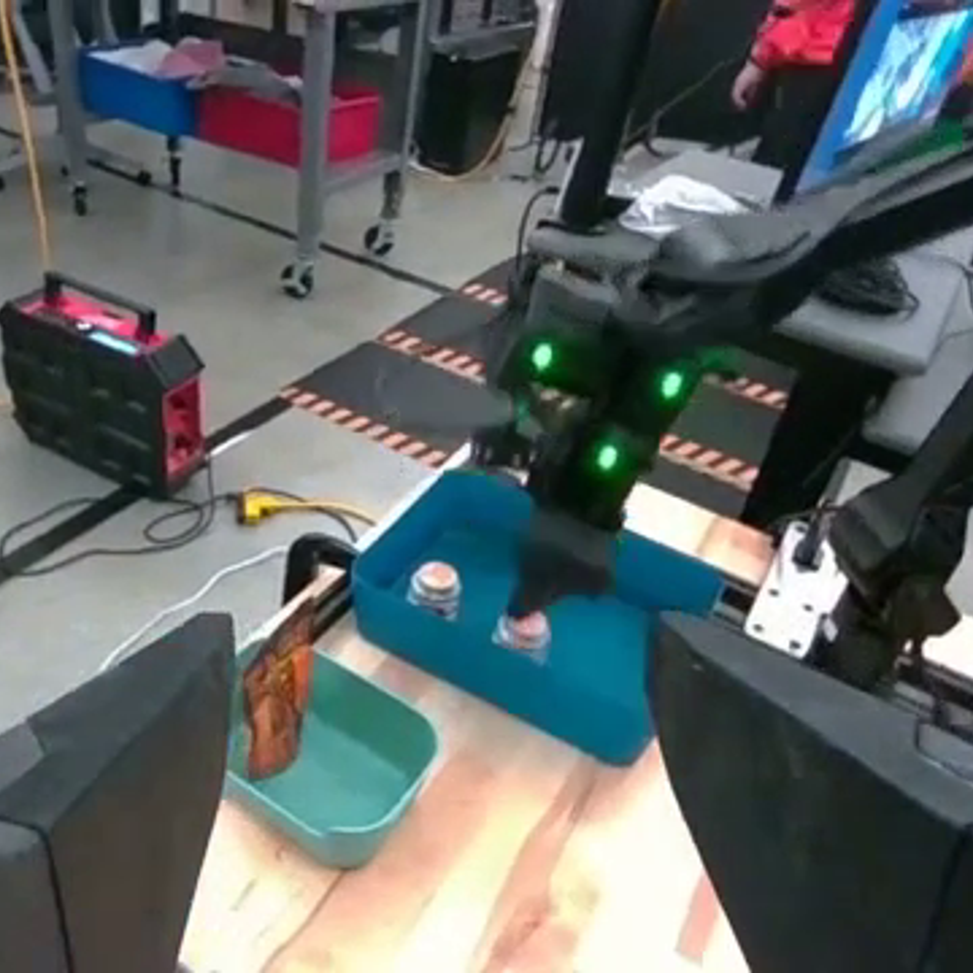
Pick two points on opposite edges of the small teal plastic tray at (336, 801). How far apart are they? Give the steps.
True size ≈ 11.4 cm
Opposite edges: (270, 822), (370, 682)
Size in pixels = √((370 − 270)² + (822 − 682)²) = 172 px
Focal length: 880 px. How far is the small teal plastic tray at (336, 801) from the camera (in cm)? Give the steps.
Distance = focal length × true size / size in pixels = 880 × 11.4 / 172 = 58.3 cm
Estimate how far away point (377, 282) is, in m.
3.42
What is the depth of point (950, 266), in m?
1.10
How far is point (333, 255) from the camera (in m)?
3.62
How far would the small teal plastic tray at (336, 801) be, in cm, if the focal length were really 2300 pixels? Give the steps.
Distance = focal length × true size / size in pixels = 2300 × 11.4 / 172 = 152.4 cm
